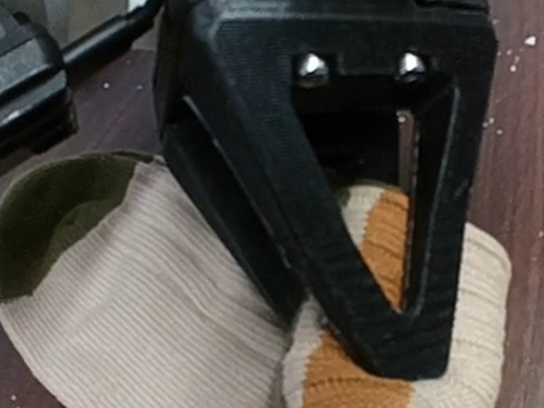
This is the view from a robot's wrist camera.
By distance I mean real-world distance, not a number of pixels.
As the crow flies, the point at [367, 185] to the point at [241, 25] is 46 millimeters.
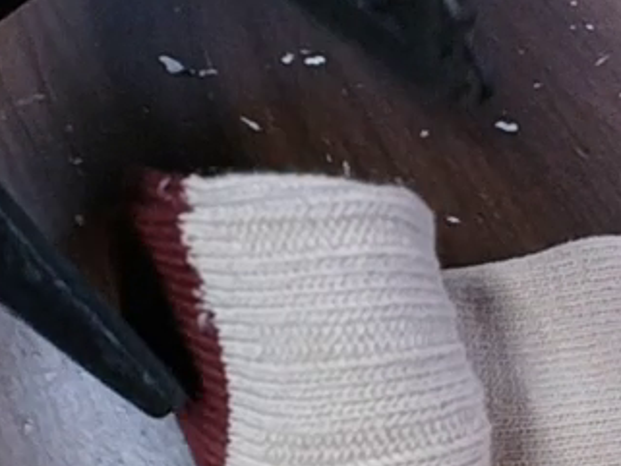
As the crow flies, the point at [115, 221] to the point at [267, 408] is 85 millimeters.
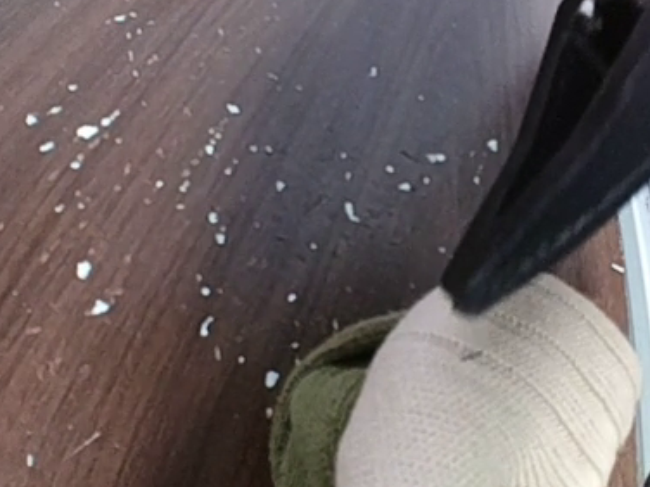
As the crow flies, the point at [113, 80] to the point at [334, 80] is 75 millimeters.
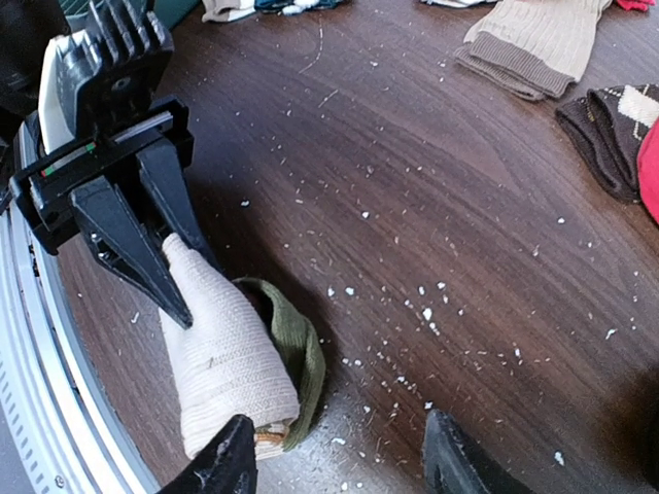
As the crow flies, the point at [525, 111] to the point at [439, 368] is 164 millimeters.
